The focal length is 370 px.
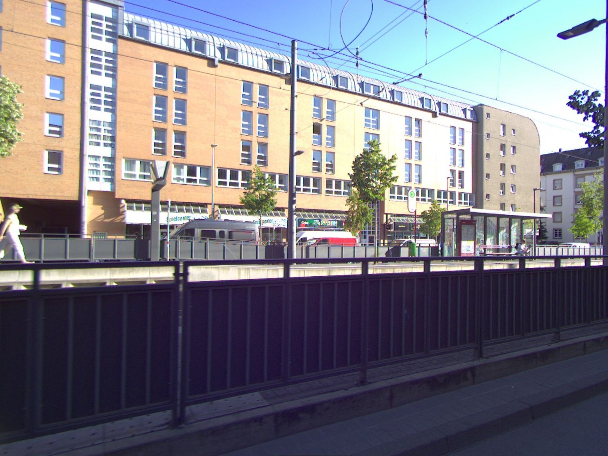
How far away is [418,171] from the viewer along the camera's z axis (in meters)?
46.5

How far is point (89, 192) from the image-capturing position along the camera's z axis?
30.8 m

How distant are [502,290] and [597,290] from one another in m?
2.12

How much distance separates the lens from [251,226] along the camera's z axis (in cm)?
2066

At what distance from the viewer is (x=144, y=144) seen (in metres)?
32.0

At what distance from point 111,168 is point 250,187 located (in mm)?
11913

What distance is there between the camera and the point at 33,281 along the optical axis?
9516 millimetres

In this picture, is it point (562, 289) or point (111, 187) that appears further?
point (111, 187)

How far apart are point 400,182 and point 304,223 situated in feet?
47.1

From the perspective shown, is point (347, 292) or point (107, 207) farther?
point (107, 207)

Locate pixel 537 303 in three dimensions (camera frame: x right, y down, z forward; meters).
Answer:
(2.64, 0.82, 4.17)

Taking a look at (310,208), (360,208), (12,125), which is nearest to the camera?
(12,125)

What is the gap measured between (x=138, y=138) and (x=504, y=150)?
4801 cm

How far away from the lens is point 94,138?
101 feet

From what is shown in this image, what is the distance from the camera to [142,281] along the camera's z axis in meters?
10.7

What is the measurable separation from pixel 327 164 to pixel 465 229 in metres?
23.2

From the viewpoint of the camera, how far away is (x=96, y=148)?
30.6 metres

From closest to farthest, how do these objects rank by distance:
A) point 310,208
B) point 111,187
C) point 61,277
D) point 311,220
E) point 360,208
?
point 61,277 < point 111,187 < point 360,208 < point 311,220 < point 310,208

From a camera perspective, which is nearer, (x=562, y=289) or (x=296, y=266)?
(x=562, y=289)

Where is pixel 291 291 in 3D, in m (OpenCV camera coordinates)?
(-0.31, 1.53, 9.30)

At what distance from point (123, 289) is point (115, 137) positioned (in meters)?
25.4

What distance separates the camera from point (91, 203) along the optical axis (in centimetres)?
3085

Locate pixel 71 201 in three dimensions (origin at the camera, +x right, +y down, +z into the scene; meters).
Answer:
(-21.52, -2.33, 35.20)
